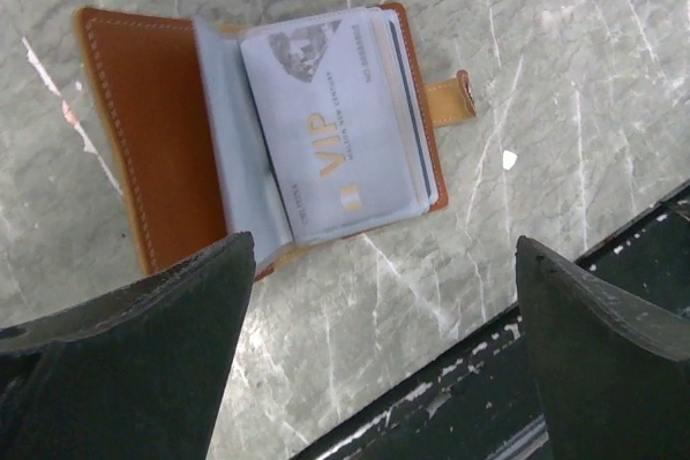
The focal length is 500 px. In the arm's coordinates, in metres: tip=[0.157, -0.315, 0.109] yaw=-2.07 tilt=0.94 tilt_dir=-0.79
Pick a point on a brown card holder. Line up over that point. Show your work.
Brown card holder: at (137, 47)
Going straight down, the gripper lands at: (327, 225)
Offset right in the picture: about -0.071 m
Offset up in the picture: about 0.061 m
Picture right, in the arm's axes = (cos(yaw), sin(yaw)) = (cos(-2.07), sin(-2.07)) = (-0.479, -0.878)
Picture up, in the arm's axes = (-sin(yaw), cos(yaw)) = (0.878, -0.479)
Move = offset right * picture right + offset up * picture up = -0.071 * (-0.479, -0.878) + 0.061 * (0.878, -0.479) = (0.088, 0.033) m
Target = tip + move = (0.157, -0.315) + (0.088, 0.033) = (0.245, -0.282) m
Length of the move = sqrt(0.088^2 + 0.033^2) = 0.094 m
Lined up before the move (within 0.02 m)? 0.094 >= 0.02, so no
